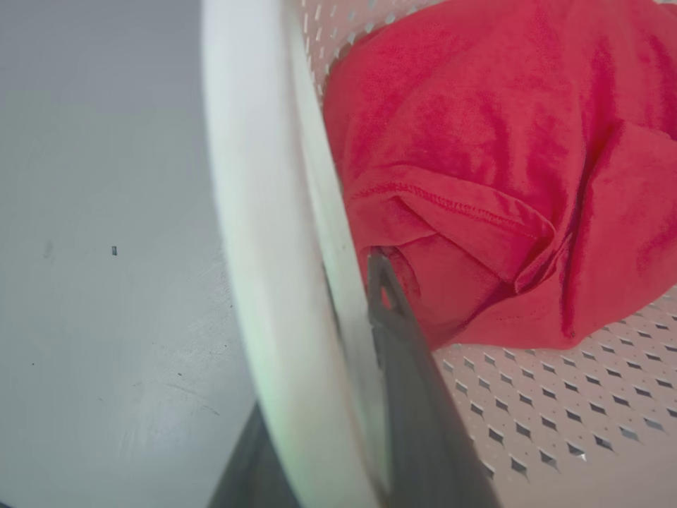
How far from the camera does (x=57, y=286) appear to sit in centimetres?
41.9

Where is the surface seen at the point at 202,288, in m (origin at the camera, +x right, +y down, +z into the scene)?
(-0.162, 0.041, 0.427)

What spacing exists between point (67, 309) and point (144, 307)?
0.089m

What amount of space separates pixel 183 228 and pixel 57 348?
0.672 ft

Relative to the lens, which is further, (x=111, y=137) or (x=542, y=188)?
(x=111, y=137)

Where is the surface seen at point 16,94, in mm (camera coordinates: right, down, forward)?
(-376, -186, 404)

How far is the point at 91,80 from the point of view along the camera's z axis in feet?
1.341

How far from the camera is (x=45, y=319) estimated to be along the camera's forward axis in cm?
42.1

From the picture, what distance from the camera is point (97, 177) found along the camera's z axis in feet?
1.363

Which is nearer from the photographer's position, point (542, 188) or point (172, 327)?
point (542, 188)

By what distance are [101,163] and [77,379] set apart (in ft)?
0.842

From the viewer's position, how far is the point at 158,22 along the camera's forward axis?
40.8 centimetres

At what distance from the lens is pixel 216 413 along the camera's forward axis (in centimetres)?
42.8

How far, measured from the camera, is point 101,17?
40.2cm

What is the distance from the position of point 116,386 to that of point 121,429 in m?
0.053

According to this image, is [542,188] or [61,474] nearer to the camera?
[542,188]

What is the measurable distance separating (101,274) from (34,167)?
0.484 feet

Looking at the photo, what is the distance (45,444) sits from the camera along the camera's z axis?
0.424 metres

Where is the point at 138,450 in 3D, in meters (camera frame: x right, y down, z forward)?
(-0.238, 0.235, 0.427)

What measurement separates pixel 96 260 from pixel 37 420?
0.676ft

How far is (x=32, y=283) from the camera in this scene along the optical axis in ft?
1.371
